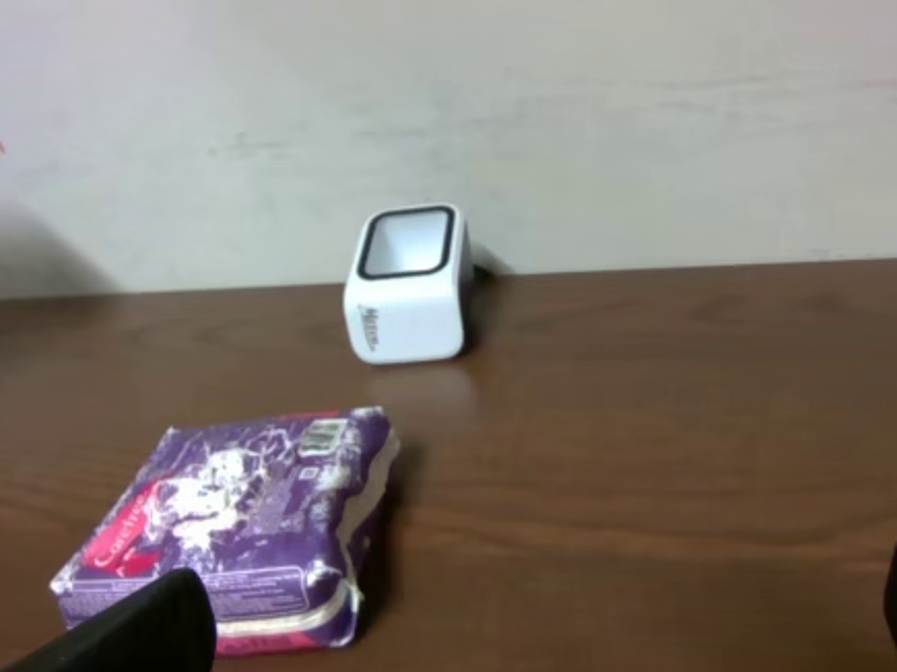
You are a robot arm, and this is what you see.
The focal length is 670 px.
When the white barcode scanner at (x=409, y=283) and the purple packet at (x=231, y=524) are slid together sideways, which edge of the purple packet at (x=231, y=524) makes contact, left or right? Return JSON. Answer: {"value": "right"}
Suppose a lens blur is added that grows stronger with distance from the camera. Which of the white barcode scanner at (x=409, y=283) or the purple packet at (x=231, y=524) would be less blurred? Return JSON. Answer: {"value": "the purple packet"}
If the white barcode scanner at (x=409, y=283) and the purple packet at (x=231, y=524) swapped places, which way would the white barcode scanner at (x=409, y=283) have to move across the image, right or left? Return JSON. Answer: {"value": "left"}
